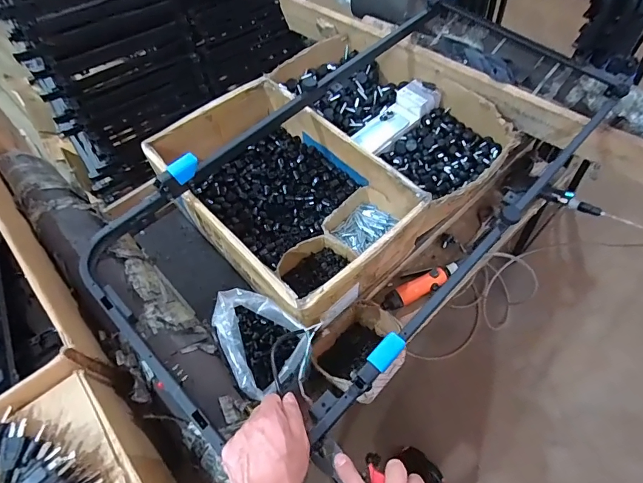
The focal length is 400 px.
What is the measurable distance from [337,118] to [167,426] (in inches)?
32.13

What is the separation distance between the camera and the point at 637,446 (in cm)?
146.1

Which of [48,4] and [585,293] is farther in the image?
[585,293]

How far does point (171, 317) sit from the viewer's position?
0.654 meters

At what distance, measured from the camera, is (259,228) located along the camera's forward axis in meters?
0.935

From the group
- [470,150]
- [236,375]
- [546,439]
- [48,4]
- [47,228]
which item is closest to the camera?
[236,375]

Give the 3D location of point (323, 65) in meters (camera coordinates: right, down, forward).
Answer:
(0.004, -0.504, 1.151)

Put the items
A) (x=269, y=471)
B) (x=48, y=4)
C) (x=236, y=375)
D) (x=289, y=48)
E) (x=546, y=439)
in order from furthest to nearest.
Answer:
(x=289, y=48), (x=546, y=439), (x=48, y=4), (x=236, y=375), (x=269, y=471)

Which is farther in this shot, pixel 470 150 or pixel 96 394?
pixel 470 150

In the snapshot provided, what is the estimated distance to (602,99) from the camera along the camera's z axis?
927mm

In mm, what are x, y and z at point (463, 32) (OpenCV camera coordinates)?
(376, -553, 1063)

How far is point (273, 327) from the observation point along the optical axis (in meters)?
0.726

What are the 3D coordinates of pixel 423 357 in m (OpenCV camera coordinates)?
(0.370, 0.424, 1.466)

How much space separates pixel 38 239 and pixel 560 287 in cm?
178.5

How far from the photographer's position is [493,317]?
161.1 centimetres

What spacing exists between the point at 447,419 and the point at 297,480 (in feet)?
3.784

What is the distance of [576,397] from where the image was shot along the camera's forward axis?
1.460 m

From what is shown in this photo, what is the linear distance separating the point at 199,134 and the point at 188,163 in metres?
0.230

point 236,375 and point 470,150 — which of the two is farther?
point 470,150

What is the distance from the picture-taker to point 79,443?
0.511 metres

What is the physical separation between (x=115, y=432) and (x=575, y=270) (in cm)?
178.1

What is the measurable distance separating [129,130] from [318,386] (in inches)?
61.95

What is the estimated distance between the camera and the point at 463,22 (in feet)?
3.495
